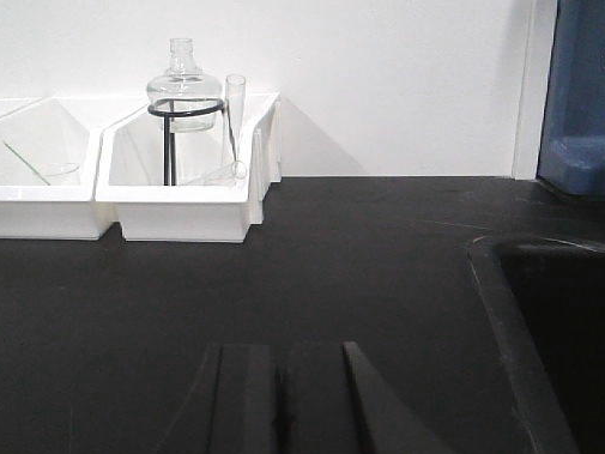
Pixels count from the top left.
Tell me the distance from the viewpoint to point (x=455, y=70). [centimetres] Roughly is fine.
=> ~72cm
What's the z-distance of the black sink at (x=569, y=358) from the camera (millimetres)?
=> ~605mm
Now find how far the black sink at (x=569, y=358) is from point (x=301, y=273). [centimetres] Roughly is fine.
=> ~29cm
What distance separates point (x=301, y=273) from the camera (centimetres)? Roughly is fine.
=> ~55cm
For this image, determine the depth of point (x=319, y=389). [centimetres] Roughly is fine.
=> ~10cm
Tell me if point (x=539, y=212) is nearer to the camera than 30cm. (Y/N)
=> N
